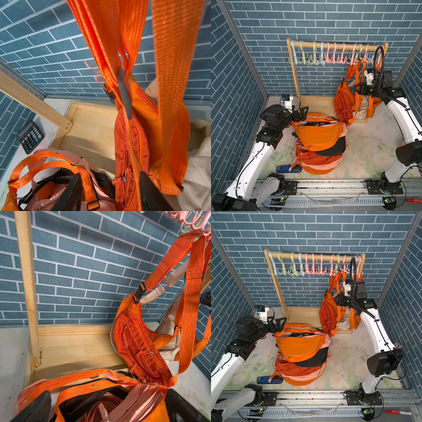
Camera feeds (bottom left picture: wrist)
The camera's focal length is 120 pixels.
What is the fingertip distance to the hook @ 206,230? 384 millimetres
